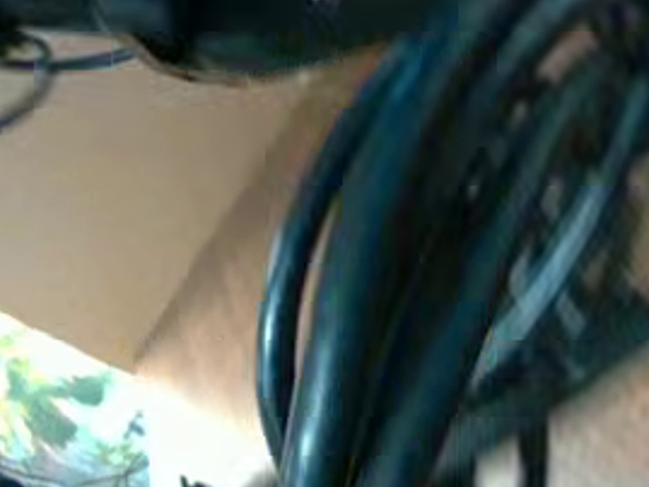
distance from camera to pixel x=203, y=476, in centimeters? 59.0 cm
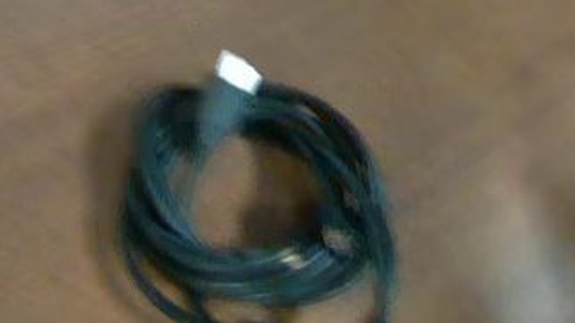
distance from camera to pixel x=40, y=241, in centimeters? 26.5 cm
